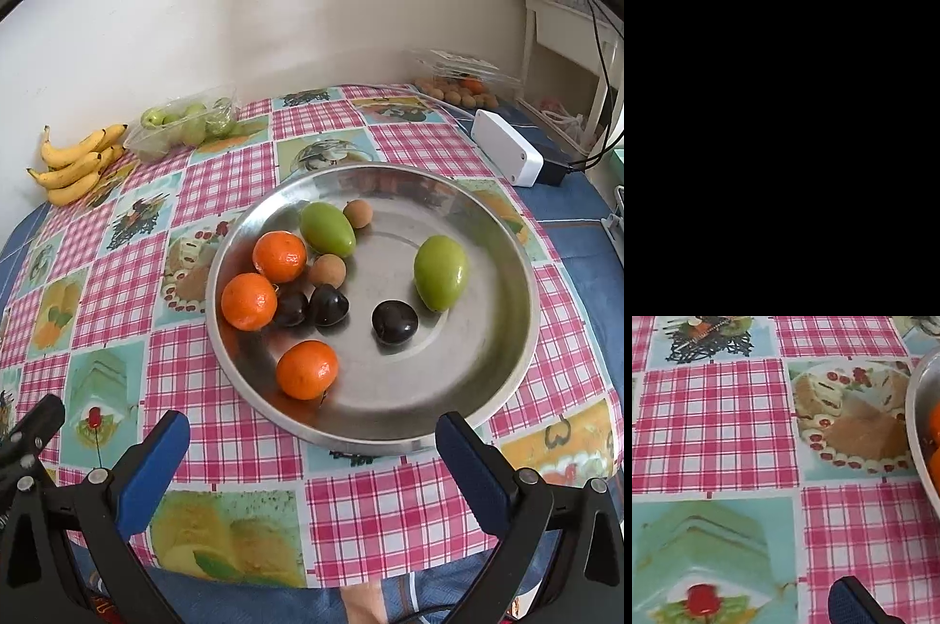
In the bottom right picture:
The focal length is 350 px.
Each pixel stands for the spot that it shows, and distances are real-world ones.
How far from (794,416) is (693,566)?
0.446 ft

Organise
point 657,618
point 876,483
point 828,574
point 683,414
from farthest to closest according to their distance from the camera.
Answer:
point 683,414, point 876,483, point 828,574, point 657,618

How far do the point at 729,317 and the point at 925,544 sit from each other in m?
0.276

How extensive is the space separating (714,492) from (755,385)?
0.101 meters

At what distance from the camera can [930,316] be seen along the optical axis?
13.76 inches

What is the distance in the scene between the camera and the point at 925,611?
20.1 cm

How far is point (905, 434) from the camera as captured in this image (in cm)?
26.8

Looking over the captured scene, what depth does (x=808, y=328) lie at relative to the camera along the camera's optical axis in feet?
1.073

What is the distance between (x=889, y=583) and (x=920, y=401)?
13.4cm

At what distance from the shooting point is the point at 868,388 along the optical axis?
289 millimetres

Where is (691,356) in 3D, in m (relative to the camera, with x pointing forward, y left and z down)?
(0.303, 0.082, -0.106)

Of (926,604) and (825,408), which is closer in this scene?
(926,604)

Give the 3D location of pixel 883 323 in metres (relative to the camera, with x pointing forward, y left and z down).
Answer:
(0.337, -0.111, -0.149)

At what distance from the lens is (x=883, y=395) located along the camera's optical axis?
0.286 metres

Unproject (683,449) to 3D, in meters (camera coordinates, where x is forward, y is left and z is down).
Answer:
(0.252, 0.076, -0.015)

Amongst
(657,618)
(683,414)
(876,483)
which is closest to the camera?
(657,618)

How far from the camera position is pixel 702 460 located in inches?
9.74

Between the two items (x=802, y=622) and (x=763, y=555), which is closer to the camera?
(x=802, y=622)

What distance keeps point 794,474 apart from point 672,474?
0.286 ft

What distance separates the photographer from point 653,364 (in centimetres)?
29.7

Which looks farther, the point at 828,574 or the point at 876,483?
the point at 876,483

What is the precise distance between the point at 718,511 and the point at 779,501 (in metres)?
0.041

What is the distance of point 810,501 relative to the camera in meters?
0.236
